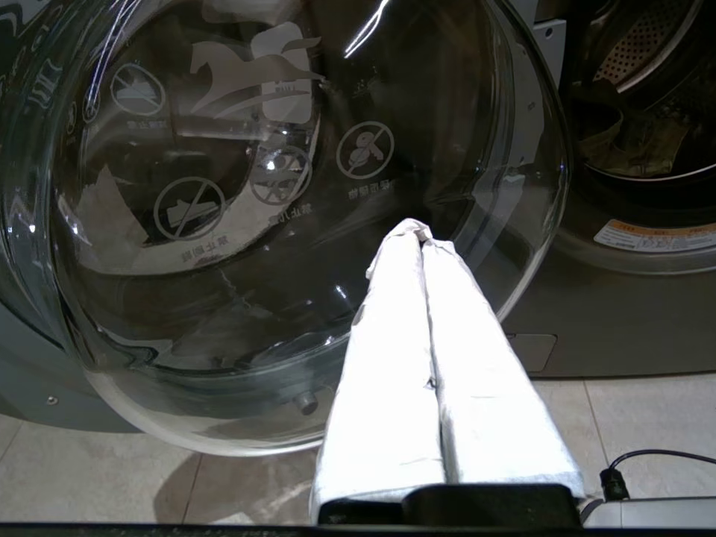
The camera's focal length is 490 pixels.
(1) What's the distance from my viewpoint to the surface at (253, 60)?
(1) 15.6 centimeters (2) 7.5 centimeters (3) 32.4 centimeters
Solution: 3
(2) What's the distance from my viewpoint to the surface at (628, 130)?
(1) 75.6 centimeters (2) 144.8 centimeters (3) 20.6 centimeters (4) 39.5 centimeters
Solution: 1
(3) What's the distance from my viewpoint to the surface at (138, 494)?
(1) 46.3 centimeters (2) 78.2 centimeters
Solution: 2
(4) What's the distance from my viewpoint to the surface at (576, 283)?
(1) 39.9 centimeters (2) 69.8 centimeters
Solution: 2
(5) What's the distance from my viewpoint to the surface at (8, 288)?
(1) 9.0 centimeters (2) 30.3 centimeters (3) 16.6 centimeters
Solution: 2
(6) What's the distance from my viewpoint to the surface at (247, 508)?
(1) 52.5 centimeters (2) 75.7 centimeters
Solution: 2
